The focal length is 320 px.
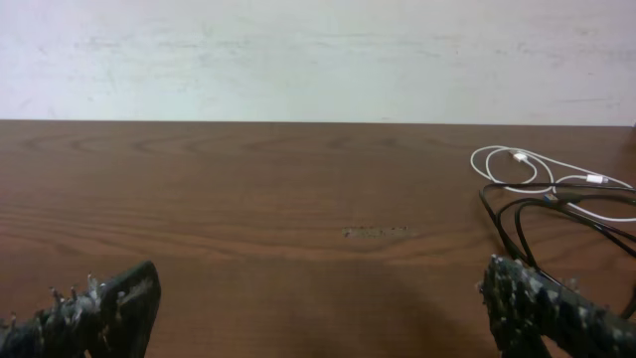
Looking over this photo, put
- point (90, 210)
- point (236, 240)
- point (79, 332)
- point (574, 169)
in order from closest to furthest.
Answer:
1. point (79, 332)
2. point (236, 240)
3. point (90, 210)
4. point (574, 169)

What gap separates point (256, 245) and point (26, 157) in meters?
0.45

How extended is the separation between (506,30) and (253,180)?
46.9 cm

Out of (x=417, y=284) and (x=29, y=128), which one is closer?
(x=417, y=284)

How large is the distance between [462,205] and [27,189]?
574 millimetres

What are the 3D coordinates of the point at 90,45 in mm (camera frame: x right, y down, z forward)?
(-393, -232, 560)

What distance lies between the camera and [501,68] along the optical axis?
1.803 feet

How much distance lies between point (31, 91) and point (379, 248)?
708mm

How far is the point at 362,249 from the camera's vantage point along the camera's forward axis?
1.100ft

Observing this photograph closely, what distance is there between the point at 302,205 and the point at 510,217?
0.804 feet

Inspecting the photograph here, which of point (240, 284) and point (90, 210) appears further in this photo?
point (90, 210)

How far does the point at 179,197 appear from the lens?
41.5 centimetres

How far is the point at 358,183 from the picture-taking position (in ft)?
1.44

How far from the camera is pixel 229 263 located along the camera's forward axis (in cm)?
32.0

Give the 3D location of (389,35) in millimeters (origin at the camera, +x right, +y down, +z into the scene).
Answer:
(122, -235, 531)

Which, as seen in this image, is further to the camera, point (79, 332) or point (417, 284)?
point (417, 284)

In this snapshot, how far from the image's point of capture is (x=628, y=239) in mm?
343

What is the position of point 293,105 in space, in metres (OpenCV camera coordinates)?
(-0.040, -0.134, 0.602)

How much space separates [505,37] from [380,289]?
478 millimetres

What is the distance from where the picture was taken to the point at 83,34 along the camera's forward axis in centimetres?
55.0

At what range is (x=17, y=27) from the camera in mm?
550

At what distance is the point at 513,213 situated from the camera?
1.246 feet

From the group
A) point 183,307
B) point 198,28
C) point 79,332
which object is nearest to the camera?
point 79,332
